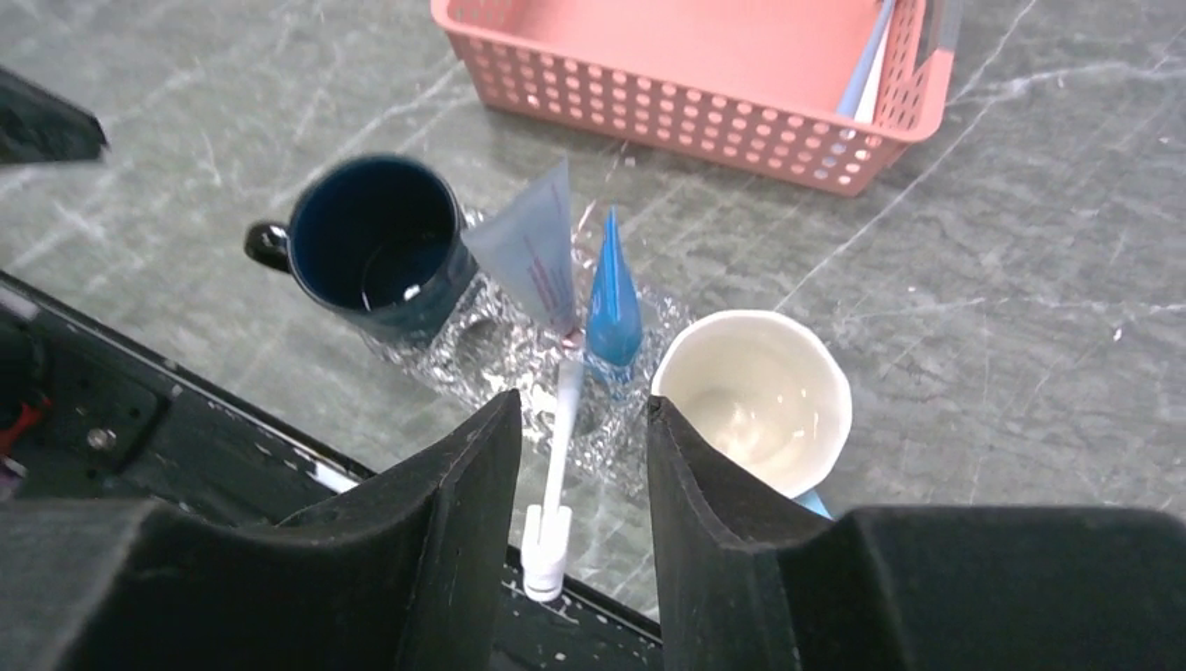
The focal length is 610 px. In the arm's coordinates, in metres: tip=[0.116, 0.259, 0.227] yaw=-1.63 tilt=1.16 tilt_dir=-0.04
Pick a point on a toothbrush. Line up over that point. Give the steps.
Toothbrush: pixel (550, 517)
Where the gripper would land: (617, 471)
Gap right in the image ~ -0.019 m
Gap up in the image ~ -0.026 m
Image right, in the arm's axes = (cos(yaw), sin(yaw)) = (cos(-1.63), sin(-1.63)) = (-0.059, -0.998)
Image up, in the arm's axes = (-sin(yaw), cos(yaw)) = (0.998, -0.059)
Move = gap right * image right + gap up * image up = -0.019 * (-0.059, -0.998) + (-0.026) * (0.998, -0.059) = (-0.025, 0.020) m
Target = tip + move = (0.116, 0.259) + (-0.025, 0.020) = (0.091, 0.279) m
Distance to move = sqrt((-0.025)**2 + 0.020**2) = 0.032 m
Lined up already (within 0.02 m)? 0.032 >= 0.02, so no
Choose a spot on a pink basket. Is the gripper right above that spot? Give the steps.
Pink basket: pixel (768, 59)
Where the gripper would land: (617, 471)
Gap right in the image ~ 0.111 m
Gap up in the image ~ 0.289 m
Image right, in the arm's axes = (cos(yaw), sin(yaw)) = (cos(-1.63), sin(-1.63)) = (-0.059, -0.998)
Image up, in the arm's axes = (-sin(yaw), cos(yaw)) = (0.998, -0.059)
Move = gap right * image right + gap up * image up = 0.111 * (-0.059, -0.998) + 0.289 * (0.998, -0.059) = (0.282, -0.128) m
Target = tip + move = (0.116, 0.259) + (0.282, -0.128) = (0.398, 0.131) m
Distance to move = sqrt(0.282**2 + (-0.128)**2) = 0.310 m
Lined up (within 0.02 m)? 0.310 >= 0.02, so no
